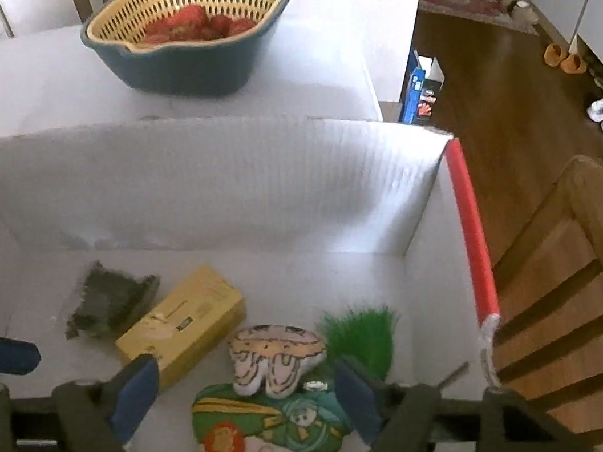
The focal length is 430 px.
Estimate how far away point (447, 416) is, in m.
0.079
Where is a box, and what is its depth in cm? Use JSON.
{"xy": [424, 79], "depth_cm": 122.6}
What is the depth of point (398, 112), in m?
1.390
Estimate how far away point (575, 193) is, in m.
0.319
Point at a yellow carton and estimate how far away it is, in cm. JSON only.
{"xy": [193, 319], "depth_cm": 22.7}
